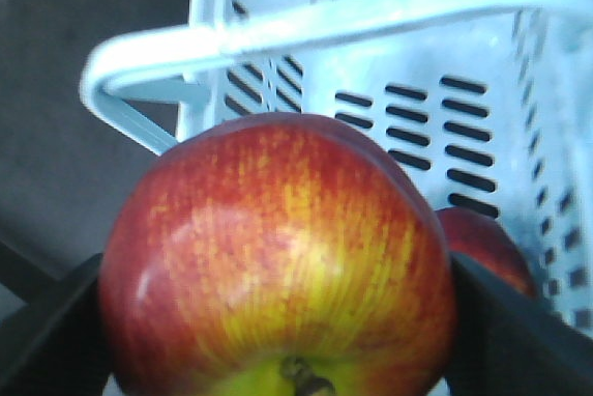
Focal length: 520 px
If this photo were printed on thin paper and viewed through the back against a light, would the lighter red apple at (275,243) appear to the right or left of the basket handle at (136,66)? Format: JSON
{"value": "left"}
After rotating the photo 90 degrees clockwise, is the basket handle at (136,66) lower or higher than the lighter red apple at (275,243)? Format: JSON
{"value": "higher"}
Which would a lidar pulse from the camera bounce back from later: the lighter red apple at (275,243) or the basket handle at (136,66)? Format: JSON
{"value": "the basket handle"}
